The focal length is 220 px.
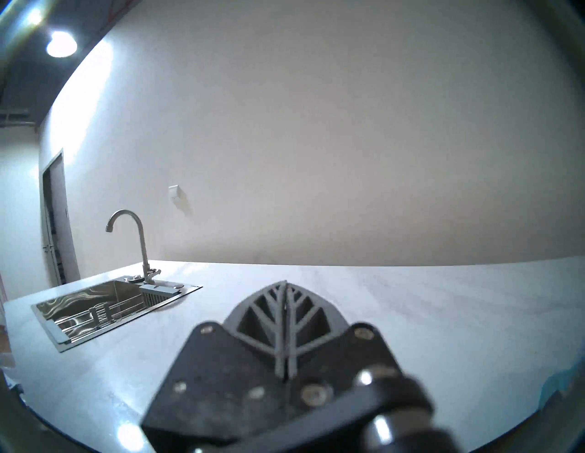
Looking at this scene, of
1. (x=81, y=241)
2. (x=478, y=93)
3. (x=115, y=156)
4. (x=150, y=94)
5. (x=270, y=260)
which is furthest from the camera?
(x=81, y=241)

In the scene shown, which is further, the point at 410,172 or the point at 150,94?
the point at 150,94

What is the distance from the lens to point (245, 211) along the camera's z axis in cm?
109.3

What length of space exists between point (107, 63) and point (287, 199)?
1.965 meters

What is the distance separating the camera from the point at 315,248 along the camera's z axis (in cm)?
97.3

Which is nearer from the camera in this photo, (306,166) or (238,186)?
(306,166)

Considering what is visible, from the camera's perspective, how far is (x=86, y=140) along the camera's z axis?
1.644m

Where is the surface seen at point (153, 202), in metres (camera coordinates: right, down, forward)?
(-0.862, -0.139, 1.352)

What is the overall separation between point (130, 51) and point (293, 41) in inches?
52.63

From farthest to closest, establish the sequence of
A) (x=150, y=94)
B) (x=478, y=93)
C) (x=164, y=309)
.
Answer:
(x=150, y=94) > (x=478, y=93) > (x=164, y=309)

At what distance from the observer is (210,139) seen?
111.4 centimetres

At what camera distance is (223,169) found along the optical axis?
3.636 ft

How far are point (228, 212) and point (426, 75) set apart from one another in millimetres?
1036

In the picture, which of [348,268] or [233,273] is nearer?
[348,268]

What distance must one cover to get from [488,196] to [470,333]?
2.013 ft

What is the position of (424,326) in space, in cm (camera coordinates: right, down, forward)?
(24.9, 18.8, 37.5)

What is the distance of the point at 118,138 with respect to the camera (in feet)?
4.688

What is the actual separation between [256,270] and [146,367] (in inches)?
21.09

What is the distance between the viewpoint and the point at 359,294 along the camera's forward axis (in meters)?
0.546

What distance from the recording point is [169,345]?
398mm

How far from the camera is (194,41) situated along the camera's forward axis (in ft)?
3.536

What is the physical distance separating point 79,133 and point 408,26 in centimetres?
263.6

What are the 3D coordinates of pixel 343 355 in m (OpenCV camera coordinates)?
(0.016, 0.039, 0.063)
